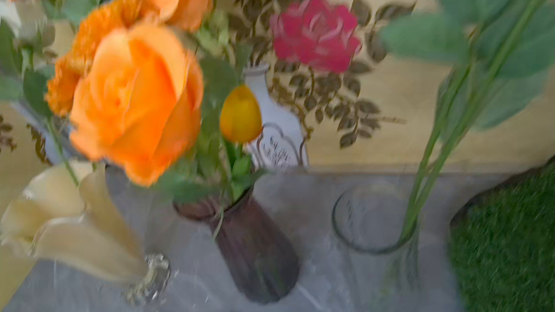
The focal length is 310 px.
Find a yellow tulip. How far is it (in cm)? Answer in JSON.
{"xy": [240, 112], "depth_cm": 24.2}
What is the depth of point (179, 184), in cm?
22.7
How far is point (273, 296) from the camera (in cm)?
44.9
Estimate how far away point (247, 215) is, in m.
0.365
